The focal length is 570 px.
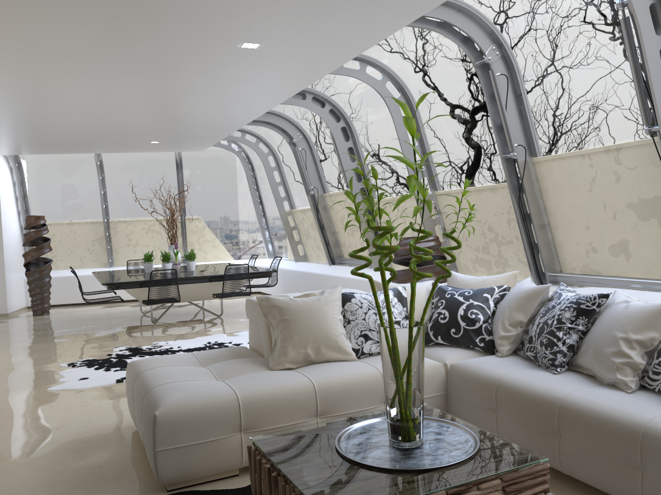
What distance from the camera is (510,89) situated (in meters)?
5.17

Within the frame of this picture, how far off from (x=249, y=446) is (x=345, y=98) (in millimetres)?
5766

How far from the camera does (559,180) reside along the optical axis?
16.6ft

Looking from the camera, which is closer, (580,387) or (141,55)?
(580,387)

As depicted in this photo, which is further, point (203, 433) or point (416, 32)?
point (416, 32)

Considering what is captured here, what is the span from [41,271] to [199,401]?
8.50m

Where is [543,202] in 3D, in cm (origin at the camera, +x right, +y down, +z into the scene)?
(199, -43, 535)

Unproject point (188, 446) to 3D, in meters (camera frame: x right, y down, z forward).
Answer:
(-0.75, 1.05, 3.01)

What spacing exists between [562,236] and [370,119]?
3.19 meters

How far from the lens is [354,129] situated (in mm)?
7982

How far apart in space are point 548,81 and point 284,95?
290 cm

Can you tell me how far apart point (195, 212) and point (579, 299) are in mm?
9987

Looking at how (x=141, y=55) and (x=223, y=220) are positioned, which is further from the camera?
(x=223, y=220)

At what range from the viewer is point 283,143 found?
401 inches

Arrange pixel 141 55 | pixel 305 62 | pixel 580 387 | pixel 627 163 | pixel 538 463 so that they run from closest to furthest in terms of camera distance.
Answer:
pixel 538 463 < pixel 580 387 < pixel 627 163 < pixel 141 55 < pixel 305 62

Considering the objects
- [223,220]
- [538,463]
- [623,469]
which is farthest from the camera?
[223,220]

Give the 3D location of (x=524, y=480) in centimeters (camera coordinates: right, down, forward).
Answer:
(74, 90, 220)

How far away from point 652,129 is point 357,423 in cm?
293

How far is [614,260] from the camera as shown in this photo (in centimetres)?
485

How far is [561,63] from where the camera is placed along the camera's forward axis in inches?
186

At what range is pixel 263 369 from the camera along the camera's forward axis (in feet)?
12.1

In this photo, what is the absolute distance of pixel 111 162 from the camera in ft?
38.0

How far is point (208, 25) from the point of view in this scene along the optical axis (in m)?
4.22
